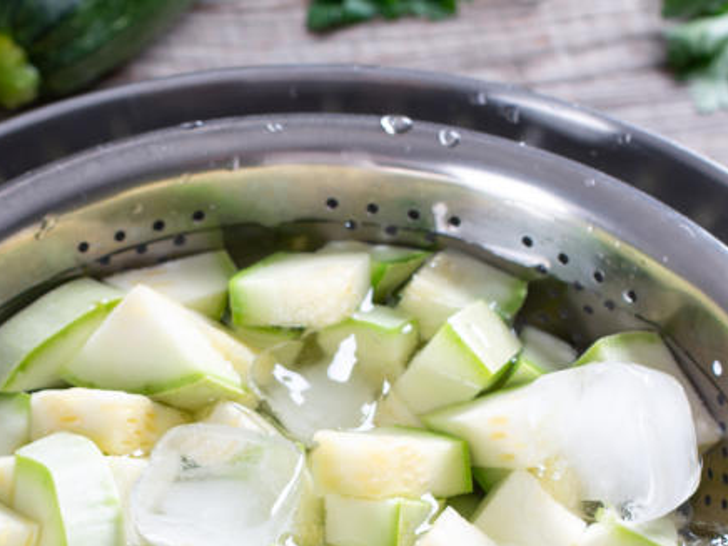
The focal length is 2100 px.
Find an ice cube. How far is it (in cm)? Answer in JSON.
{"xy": [613, 436], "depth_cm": 47.4}
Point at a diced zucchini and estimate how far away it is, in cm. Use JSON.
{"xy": [156, 354], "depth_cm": 48.6}
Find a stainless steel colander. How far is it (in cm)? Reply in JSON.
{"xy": [331, 196], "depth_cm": 50.3}
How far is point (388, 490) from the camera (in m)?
0.476
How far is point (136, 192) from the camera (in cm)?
49.3
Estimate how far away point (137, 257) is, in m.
0.511
